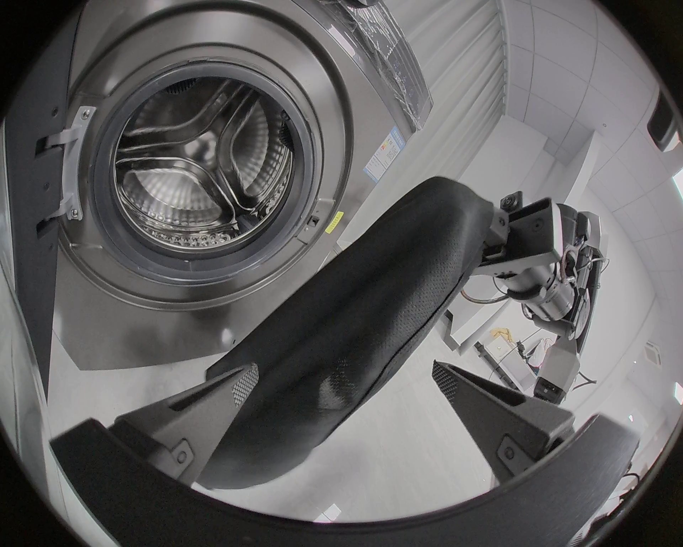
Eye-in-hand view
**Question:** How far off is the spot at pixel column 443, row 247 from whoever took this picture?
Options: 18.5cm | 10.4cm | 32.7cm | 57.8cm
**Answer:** 10.4cm

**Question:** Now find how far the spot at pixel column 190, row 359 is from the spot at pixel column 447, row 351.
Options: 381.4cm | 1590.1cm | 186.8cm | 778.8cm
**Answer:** 186.8cm

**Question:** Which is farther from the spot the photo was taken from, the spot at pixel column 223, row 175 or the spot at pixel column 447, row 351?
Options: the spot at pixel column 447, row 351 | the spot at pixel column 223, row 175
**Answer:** the spot at pixel column 447, row 351

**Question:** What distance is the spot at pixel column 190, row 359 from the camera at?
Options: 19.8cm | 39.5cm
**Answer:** 39.5cm

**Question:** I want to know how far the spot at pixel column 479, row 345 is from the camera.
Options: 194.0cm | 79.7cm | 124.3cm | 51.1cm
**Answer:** 194.0cm

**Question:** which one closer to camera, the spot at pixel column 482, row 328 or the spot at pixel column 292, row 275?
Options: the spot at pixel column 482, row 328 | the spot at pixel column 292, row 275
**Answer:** the spot at pixel column 292, row 275

